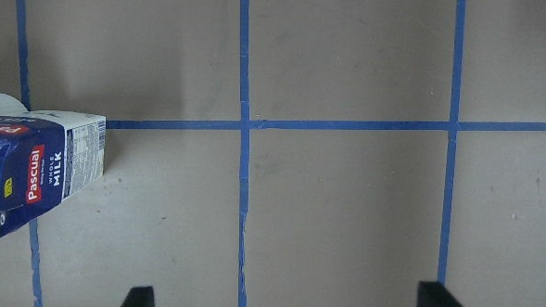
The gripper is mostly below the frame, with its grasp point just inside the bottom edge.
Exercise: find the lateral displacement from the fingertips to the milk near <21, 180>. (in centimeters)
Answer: 18.3 left
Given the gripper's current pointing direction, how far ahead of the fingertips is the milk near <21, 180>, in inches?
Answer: 6.3
